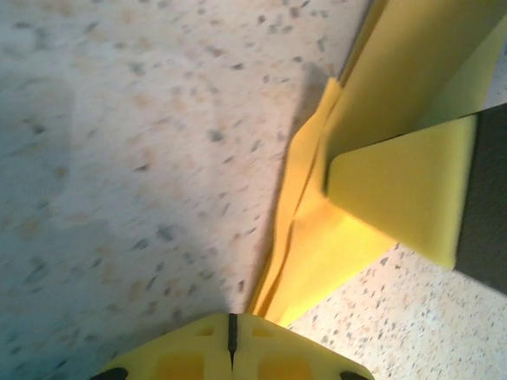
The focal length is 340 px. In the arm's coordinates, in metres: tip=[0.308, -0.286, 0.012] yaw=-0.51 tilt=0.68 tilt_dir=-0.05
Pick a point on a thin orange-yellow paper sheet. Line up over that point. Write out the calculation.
Thin orange-yellow paper sheet: pixel (418, 70)
Where the gripper would land: (226, 327)
Error right in the image ≈ 0.084 m
Error up in the image ≈ 0.078 m
Image right, in the arm's axes = (cos(yaw), sin(yaw)) = (cos(-0.51), sin(-0.51)) = (0.873, -0.488)
Image up, in the arm's axes = (-sin(yaw), cos(yaw)) = (0.488, 0.873)
Move = error right × image right + error up × image up = 0.084 × (0.873, -0.488) + 0.078 × (0.488, 0.873) = (0.111, 0.027) m
Goal = tip + move = (0.308, -0.286) + (0.111, 0.027) = (0.419, -0.259) m
Length of the move = √(0.111² + 0.027²) = 0.114 m
Lined up before moving (within 0.02 m)? 0.114 ≥ 0.02, so no
